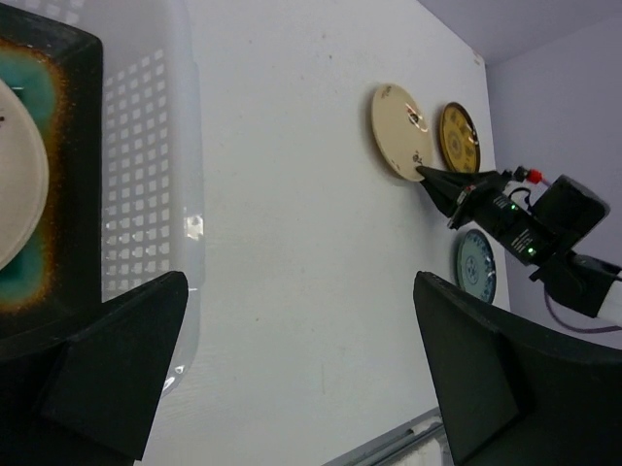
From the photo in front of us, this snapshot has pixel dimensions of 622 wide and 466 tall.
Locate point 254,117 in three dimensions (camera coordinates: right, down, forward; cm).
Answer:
(-6.1, -12.4, 39.1)

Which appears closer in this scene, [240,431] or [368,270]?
[240,431]

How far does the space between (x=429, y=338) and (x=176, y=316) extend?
0.092m

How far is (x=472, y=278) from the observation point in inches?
27.29

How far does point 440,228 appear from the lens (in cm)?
63.6

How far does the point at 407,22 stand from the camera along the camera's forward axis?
631mm

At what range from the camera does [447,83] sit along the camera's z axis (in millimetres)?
714

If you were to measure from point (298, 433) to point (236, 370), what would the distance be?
0.347 feet

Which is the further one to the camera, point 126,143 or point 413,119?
point 413,119

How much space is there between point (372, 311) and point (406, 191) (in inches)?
7.74

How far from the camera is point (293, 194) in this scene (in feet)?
1.369

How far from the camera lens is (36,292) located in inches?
8.55

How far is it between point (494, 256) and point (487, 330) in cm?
77.8

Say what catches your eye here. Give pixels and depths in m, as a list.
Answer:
- teal plate (24,63): 0.226 m
- bin (146,175): 0.234 m

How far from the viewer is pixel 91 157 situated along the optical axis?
241mm

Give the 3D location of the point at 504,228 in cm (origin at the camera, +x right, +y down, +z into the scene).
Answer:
(26.0, -1.3, 51.4)

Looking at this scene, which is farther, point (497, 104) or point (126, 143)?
point (497, 104)

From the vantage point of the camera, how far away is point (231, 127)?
0.370 m
